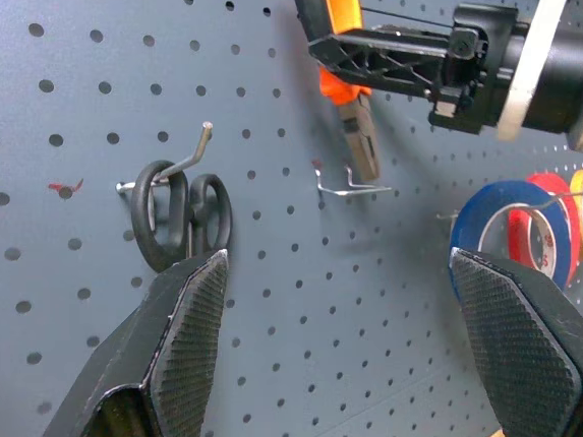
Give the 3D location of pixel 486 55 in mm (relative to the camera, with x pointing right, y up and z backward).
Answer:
(88, 74, -180)

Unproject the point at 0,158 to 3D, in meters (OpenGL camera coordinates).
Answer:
(-0.129, 0.027, -0.181)

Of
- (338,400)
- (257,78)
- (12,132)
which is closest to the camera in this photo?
(12,132)

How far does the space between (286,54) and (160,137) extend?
100mm

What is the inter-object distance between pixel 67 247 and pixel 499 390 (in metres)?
0.190

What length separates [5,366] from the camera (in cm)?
18.3

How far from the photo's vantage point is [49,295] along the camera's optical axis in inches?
7.50

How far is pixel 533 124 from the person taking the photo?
0.193m

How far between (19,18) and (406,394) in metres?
0.356

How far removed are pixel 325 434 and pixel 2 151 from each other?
0.263 metres

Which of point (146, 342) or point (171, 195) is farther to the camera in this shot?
point (171, 195)

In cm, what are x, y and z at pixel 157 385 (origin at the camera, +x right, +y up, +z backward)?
(-2.1, -2.6, -6.3)

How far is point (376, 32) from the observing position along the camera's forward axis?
20.5 centimetres

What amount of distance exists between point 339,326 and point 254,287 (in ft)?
0.257

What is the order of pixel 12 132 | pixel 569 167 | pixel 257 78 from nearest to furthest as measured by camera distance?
pixel 12 132
pixel 257 78
pixel 569 167

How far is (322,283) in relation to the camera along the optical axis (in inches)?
10.94

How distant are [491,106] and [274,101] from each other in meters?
0.127

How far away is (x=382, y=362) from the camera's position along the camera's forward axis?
314 mm

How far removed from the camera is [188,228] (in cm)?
20.1

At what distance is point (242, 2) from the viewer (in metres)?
0.243

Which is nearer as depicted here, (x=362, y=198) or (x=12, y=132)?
(x=12, y=132)

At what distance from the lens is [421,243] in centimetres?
33.2

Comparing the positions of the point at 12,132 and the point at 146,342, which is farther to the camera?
the point at 12,132
